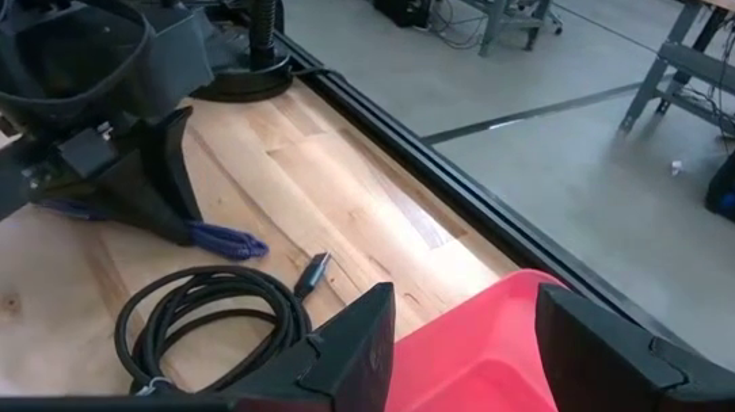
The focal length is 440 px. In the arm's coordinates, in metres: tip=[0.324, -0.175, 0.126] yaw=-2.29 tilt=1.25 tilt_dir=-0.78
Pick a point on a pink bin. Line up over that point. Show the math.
Pink bin: at (471, 403)
Spot straight below the gripper: below the image
Gap right in the image ≈ 0.037 m
Gap up in the image ≈ 0.055 m
Image right, in the arm's axes = (cos(yaw), sin(yaw)) = (cos(-2.29), sin(-2.29)) = (-0.659, -0.752)
Image up, in the arm's axes = (-sin(yaw), cos(yaw)) = (0.752, -0.659)
Move = gap right * image right + gap up * image up = 0.037 * (-0.659, -0.752) + 0.055 * (0.752, -0.659) = (0.017, -0.064) m
New position = tip + move = (0.324, -0.175) + (0.017, -0.064) = (0.341, -0.239) m
Length of the move = sqrt(0.017^2 + (-0.064)^2) = 0.066 m
Already lined up (within 0.02 m)? 0.066 >= 0.02, so no
